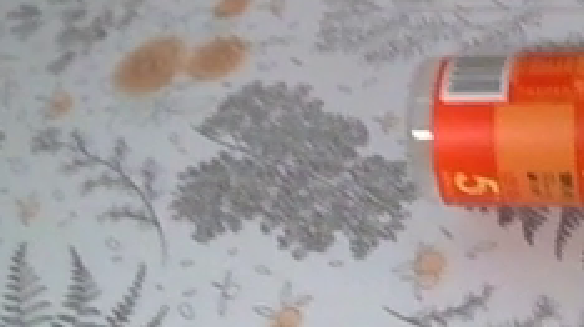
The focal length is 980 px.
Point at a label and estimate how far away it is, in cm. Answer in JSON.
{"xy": [537, 131], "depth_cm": 34.4}
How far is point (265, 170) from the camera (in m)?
0.445
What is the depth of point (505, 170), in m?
0.350
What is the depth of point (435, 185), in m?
0.365
